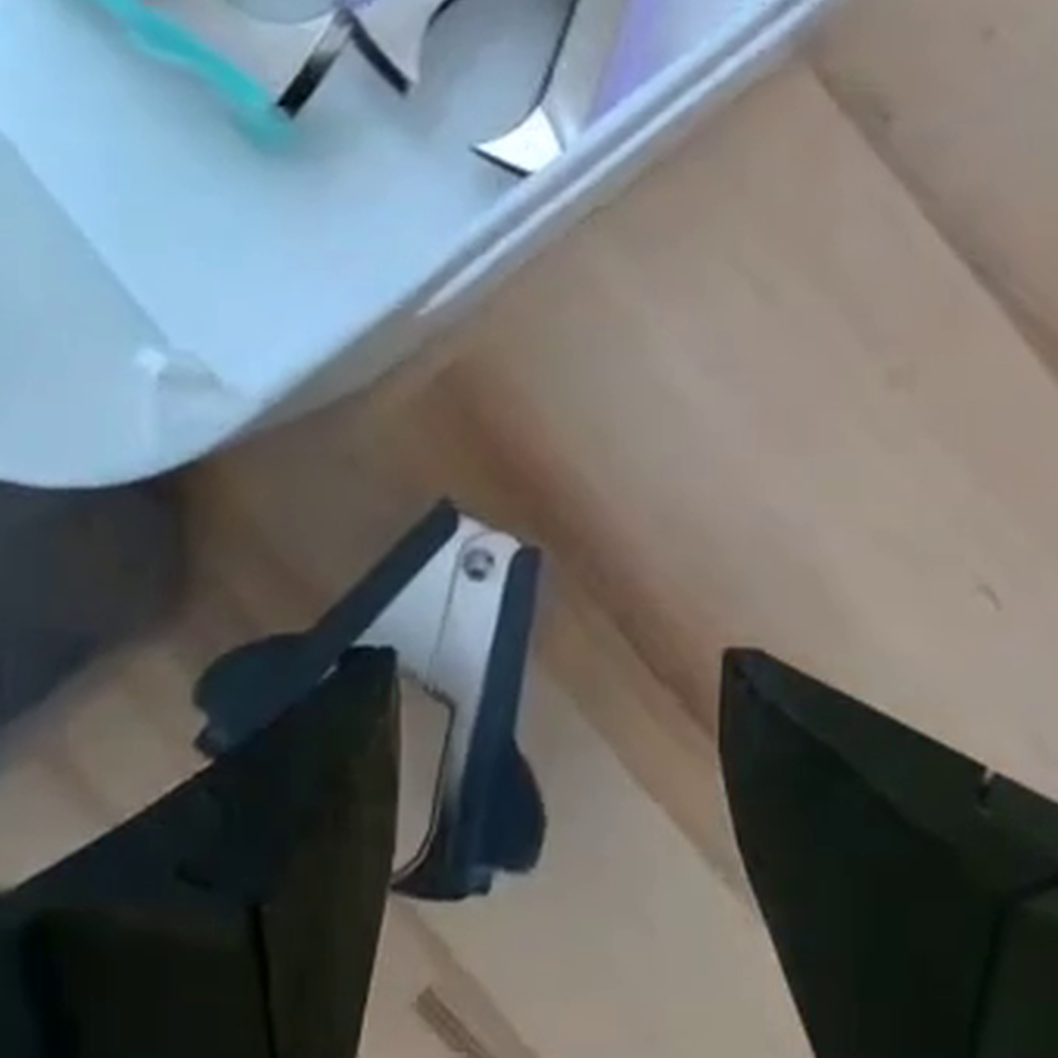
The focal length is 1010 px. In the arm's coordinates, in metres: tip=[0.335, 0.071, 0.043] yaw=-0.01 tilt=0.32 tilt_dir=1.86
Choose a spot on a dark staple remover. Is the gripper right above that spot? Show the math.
Dark staple remover: pixel (449, 695)
Going straight down, the gripper lands at: (571, 629)
Gap right in the picture ≈ -0.017 m
Gap up in the picture ≈ -0.007 m
Picture right, in the arm's axes = (cos(yaw), sin(yaw)) = (cos(-0.01), sin(-0.01)) = (1.000, -0.010)
Picture up, in the arm's axes = (-sin(yaw), cos(yaw)) = (0.010, 1.000)
Move = gap right × picture right + gap up × picture up = -0.017 × (1.000, -0.010) + (-0.007) × (0.010, 1.000) = (-0.017, -0.007) m
New position = tip + move = (0.335, 0.071) + (-0.017, -0.007) = (0.318, 0.064) m
Distance to move = √((-0.017)² + (-0.007)²) = 0.018 m
Lined up (within 0.02 m)? 0.018 < 0.02, so yes
